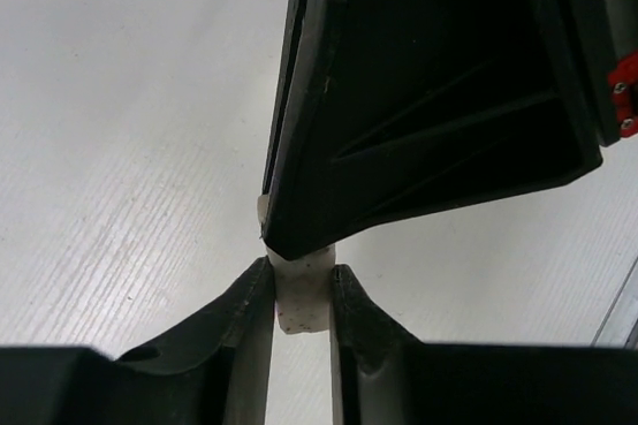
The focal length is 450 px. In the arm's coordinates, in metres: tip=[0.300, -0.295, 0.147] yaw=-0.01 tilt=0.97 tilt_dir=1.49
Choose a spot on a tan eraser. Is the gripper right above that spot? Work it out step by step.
Tan eraser: at (303, 281)
Spot straight below the gripper: (301, 271)
Gap right in the picture: about 0.000 m
Gap up in the picture: about -0.003 m
Picture right, in the arm's axes = (cos(yaw), sin(yaw)) = (cos(-0.01), sin(-0.01)) = (1.000, -0.010)
Picture up, in the arm's axes = (-sin(yaw), cos(yaw)) = (0.010, 1.000)
Move = gap right * picture right + gap up * picture up = 0.000 * (1.000, -0.010) + (-0.003) * (0.010, 1.000) = (0.000, -0.003) m
Goal = tip + move = (0.300, -0.295) + (0.000, -0.003) = (0.300, -0.298) m
Length of the move = sqrt(0.000^2 + (-0.003)^2) = 0.003 m
Lined up (within 0.02 m)? 0.003 < 0.02, so yes
